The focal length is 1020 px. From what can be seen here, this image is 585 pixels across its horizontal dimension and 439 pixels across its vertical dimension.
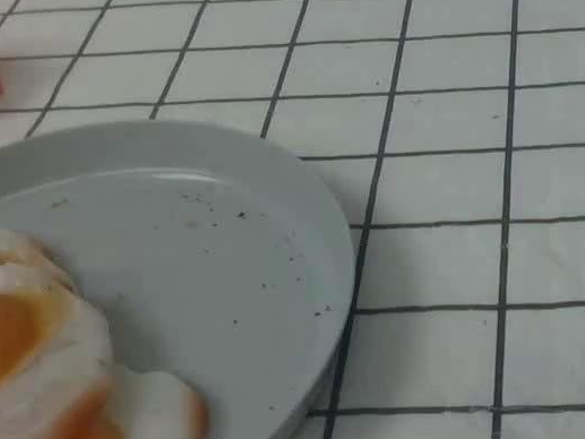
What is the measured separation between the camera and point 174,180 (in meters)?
0.391

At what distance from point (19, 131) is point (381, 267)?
18.0cm

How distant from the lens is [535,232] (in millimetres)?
333

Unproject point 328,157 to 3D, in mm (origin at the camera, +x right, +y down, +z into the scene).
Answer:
(13, -23, 388)

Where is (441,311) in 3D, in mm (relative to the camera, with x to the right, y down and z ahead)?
(46, 29, 317)

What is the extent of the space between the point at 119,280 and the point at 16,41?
18.3 centimetres

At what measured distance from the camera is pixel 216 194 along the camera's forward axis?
38.2 cm

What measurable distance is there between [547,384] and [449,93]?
151 mm

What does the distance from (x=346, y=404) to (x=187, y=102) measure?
179 millimetres

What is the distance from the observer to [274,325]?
0.328 metres

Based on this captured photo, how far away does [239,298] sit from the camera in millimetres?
340

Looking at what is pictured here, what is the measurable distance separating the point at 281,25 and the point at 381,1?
4.6cm

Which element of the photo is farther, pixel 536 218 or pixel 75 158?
pixel 75 158

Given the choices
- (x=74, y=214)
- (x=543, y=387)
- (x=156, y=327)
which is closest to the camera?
(x=543, y=387)

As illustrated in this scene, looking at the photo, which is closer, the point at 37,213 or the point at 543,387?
the point at 543,387

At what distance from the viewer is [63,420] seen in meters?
0.293

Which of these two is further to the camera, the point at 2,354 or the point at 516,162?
the point at 516,162

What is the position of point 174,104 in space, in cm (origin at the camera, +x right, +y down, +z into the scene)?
(-4.7, -4.7, 43.5)

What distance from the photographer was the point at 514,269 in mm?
323

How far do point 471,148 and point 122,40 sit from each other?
18.5 centimetres

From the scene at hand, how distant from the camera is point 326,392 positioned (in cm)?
30.3

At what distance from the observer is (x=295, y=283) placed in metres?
0.339

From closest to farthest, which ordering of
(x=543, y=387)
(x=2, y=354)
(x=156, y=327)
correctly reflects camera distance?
(x=543, y=387), (x=2, y=354), (x=156, y=327)
